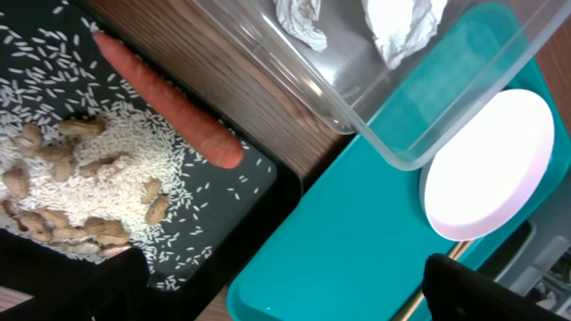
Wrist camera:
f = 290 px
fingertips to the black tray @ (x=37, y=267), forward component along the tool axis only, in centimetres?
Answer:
About 9.5 centimetres.
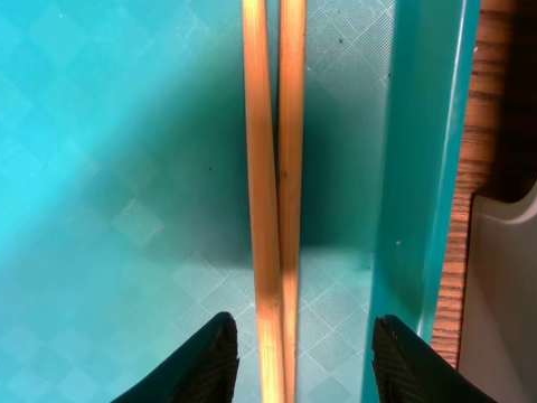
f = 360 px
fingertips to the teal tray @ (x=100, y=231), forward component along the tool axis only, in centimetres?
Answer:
About 2.6 centimetres.
